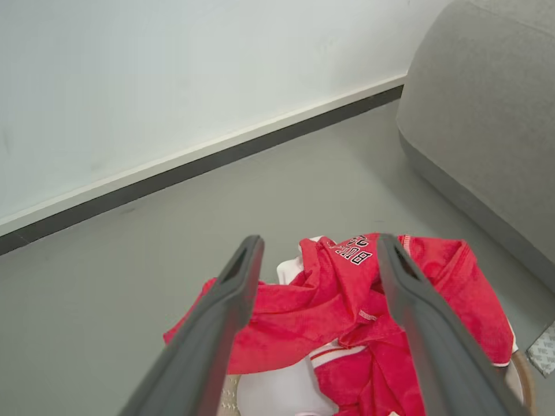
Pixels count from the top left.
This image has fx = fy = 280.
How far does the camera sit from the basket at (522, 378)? 0.229 meters
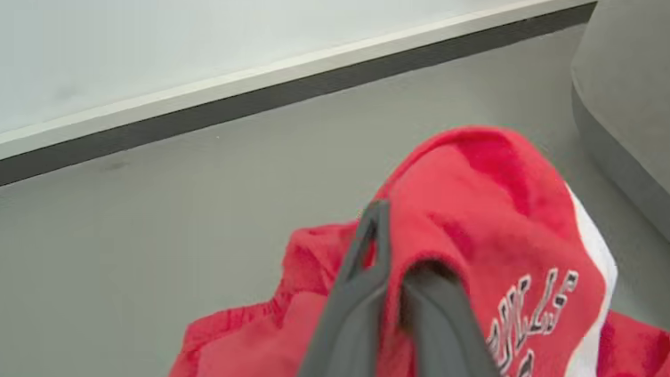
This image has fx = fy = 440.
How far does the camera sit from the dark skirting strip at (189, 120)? 0.601 meters
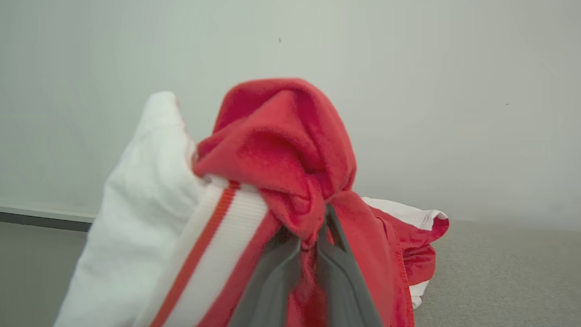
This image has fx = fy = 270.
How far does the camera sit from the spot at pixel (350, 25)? 0.551 meters
